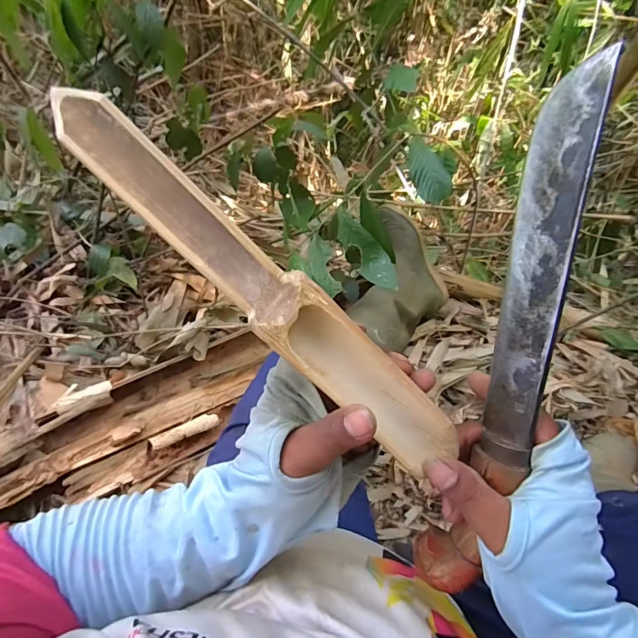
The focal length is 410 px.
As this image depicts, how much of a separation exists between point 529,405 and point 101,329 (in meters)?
0.724

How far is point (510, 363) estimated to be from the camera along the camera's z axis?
0.254 meters

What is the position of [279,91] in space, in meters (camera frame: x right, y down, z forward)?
(-0.191, -1.100, 1.992)

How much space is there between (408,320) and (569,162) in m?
0.680

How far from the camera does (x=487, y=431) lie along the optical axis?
0.267 metres

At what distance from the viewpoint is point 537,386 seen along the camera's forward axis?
24.0cm

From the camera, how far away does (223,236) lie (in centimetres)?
23.0

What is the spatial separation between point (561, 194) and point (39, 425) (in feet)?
2.383

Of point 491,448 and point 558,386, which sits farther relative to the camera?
point 558,386

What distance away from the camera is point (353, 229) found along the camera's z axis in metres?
0.767

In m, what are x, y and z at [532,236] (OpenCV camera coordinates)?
(0.124, -0.048, 0.240)

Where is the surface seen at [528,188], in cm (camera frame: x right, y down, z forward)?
(12.3, -7.7, 24.0)

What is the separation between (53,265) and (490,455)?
0.862m

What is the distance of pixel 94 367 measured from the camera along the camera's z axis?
29.40 inches

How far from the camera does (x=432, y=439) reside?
0.258m

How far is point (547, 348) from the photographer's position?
0.234 m

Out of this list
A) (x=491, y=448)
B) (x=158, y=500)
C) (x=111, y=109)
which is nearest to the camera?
(x=111, y=109)

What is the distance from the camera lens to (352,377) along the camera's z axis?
24.4cm

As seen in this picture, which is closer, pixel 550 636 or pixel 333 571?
pixel 550 636

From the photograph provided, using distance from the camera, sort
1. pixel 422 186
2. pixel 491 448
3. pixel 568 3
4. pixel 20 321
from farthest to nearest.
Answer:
pixel 568 3
pixel 20 321
pixel 422 186
pixel 491 448

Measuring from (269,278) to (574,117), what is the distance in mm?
184

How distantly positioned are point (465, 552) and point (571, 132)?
26.1cm

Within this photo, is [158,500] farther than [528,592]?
Yes
